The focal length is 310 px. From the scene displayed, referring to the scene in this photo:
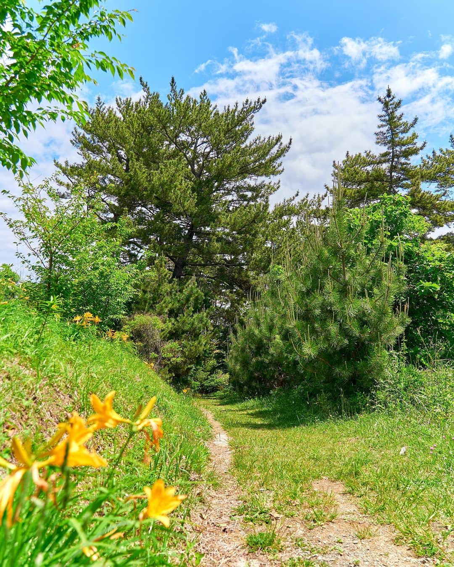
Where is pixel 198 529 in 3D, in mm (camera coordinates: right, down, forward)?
(-222, 1926, 2443)

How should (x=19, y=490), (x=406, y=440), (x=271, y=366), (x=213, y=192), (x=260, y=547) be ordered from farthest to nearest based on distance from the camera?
(x=213, y=192), (x=271, y=366), (x=406, y=440), (x=260, y=547), (x=19, y=490)

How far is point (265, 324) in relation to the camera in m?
11.9

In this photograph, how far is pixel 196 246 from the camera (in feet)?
57.3

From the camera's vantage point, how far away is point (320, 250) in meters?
7.61

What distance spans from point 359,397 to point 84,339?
5.82 metres

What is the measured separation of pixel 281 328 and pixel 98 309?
5.65m

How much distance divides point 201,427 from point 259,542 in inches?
152

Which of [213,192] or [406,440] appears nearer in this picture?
[406,440]

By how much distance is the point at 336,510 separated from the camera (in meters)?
2.73

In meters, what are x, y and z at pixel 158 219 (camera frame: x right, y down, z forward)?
(-3.49, -3.26, 15.87)

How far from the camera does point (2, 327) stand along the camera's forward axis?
285 cm

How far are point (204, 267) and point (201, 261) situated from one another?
1.95 feet

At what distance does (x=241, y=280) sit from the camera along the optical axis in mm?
18531

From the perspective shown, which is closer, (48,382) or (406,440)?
(48,382)

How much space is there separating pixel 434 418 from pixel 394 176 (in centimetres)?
1992

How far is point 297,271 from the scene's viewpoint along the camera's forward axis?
838 centimetres

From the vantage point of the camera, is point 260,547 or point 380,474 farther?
point 380,474

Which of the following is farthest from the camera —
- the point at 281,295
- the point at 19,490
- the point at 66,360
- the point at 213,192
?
the point at 213,192

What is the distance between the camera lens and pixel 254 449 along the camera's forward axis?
15.7ft

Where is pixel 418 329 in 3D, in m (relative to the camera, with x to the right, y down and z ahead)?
(5.11, 1.22, 8.33)

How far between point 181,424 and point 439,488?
3312mm

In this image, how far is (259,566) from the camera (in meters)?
2.07
